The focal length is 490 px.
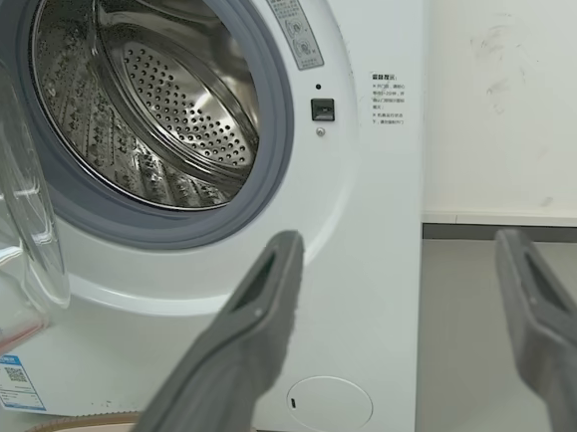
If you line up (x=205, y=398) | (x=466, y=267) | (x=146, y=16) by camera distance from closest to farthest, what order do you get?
(x=205, y=398)
(x=146, y=16)
(x=466, y=267)

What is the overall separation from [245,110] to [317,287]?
43.4 centimetres

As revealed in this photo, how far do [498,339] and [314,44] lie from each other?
630 mm

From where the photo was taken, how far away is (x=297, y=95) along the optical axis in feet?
1.573

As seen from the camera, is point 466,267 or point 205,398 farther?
point 466,267

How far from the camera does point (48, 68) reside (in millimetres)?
639

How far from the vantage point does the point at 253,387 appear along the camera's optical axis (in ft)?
0.286

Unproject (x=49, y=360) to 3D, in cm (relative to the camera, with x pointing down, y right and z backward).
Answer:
(19.2, -31.2, -72.2)

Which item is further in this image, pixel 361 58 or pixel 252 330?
pixel 361 58

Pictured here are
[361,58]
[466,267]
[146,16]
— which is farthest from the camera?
[466,267]

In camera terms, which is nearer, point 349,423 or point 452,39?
point 349,423

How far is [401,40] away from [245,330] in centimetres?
38.0

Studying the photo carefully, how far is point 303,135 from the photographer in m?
0.497

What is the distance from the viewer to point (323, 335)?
58.8 centimetres

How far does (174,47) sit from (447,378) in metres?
0.706

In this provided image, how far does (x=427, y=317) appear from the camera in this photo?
0.902 m

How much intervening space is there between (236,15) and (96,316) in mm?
406

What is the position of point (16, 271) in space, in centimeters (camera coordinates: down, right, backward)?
(3.5, -17.0, -35.0)

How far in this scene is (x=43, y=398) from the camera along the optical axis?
30.20 inches

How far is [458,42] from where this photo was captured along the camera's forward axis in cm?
92.1

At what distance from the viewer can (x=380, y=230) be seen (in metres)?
0.502

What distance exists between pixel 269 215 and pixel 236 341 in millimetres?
463

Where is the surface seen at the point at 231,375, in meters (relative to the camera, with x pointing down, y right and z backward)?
(0.025, -0.009, -0.082)
